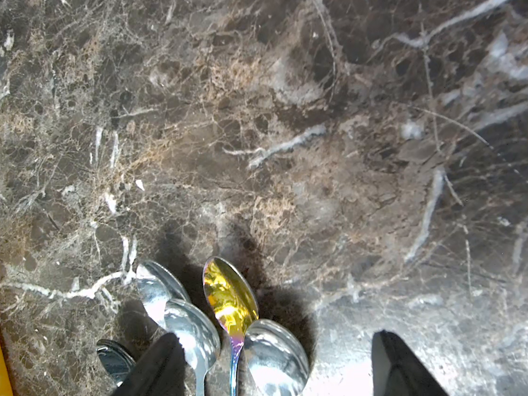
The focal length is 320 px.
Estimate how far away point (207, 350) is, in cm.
18.4
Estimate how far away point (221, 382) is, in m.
0.194
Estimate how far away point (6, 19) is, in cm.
26.4
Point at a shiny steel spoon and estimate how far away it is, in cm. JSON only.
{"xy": [277, 362], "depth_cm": 15.9}
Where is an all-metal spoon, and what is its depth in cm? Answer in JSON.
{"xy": [186, 319], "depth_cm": 18.1}
